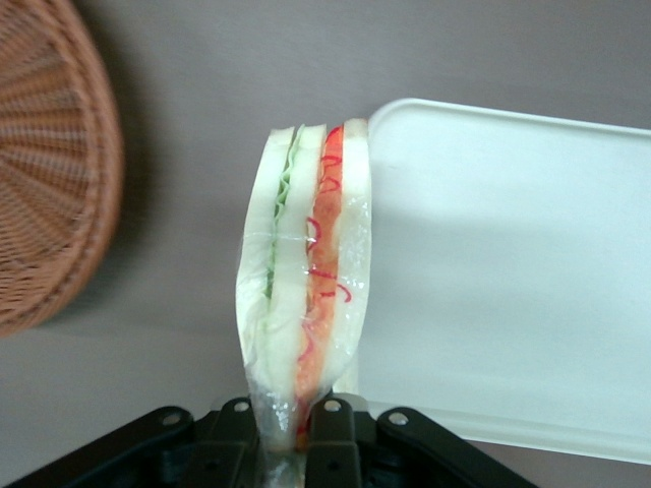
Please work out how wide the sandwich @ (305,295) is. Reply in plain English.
Close to 4.7 centimeters.
